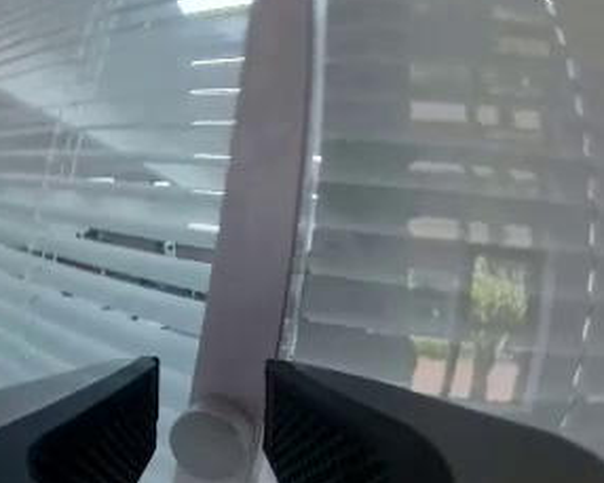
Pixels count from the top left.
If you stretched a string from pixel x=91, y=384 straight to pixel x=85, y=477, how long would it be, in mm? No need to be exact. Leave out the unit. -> 23
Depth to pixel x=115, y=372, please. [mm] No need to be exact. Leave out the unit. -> 75
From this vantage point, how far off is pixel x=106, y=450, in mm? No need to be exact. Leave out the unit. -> 63
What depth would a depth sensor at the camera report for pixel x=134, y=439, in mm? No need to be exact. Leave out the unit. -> 76
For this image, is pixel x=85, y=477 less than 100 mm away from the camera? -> yes
